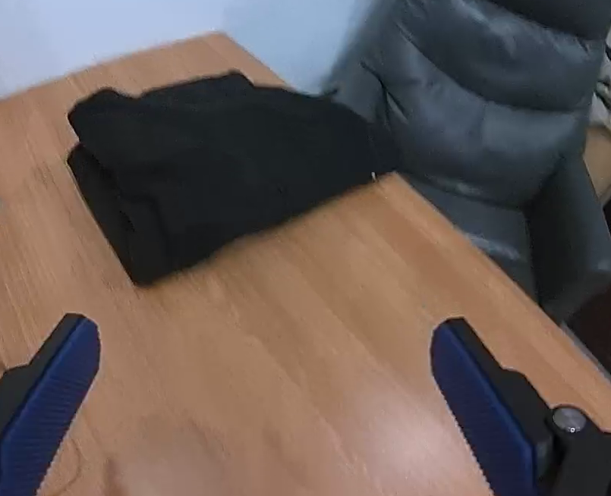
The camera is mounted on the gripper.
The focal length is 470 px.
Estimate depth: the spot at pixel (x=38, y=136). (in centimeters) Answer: It's about 62.2 centimeters away.
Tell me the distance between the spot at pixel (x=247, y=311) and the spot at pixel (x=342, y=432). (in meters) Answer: They're about 0.174 meters apart.
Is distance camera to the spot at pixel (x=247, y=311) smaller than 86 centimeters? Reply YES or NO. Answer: YES.
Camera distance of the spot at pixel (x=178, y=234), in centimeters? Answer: It's roughly 50.9 centimeters from the lens.
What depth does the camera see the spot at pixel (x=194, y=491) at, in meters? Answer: Maybe 0.398 meters.
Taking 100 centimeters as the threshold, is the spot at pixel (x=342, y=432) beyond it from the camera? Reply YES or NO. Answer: NO.
